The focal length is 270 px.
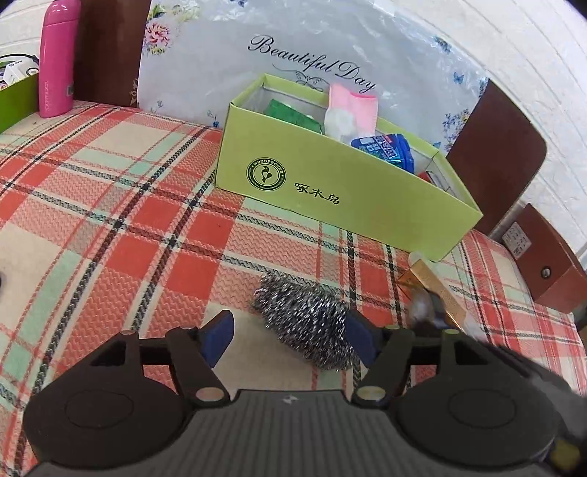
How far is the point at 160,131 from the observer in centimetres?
29.6

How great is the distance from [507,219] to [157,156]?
0.64 meters

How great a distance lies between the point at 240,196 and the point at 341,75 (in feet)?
0.70

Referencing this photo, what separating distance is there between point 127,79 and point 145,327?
0.37 metres

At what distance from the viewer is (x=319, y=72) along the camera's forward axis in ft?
0.99

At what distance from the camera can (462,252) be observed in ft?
1.14

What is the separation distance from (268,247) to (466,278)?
0.905 ft

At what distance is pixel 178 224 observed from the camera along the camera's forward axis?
21.3 centimetres

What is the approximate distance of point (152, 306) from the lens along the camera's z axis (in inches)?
6.41

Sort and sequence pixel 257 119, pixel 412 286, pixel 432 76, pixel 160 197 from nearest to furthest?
1. pixel 257 119
2. pixel 160 197
3. pixel 412 286
4. pixel 432 76

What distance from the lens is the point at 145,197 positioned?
0.715 ft

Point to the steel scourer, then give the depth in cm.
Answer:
(305, 323), 17.2 cm

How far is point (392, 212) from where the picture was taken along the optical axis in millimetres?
257

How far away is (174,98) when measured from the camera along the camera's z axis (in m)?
0.33

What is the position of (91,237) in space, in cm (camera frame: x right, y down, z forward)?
(-15.6, -0.9, 17.3)

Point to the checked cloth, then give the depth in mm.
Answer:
[110, 206], 198 mm

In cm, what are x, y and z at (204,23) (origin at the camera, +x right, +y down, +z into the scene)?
(-10.9, -29.0, 25.0)

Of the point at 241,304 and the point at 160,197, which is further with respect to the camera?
the point at 160,197

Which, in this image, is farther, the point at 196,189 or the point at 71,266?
the point at 196,189
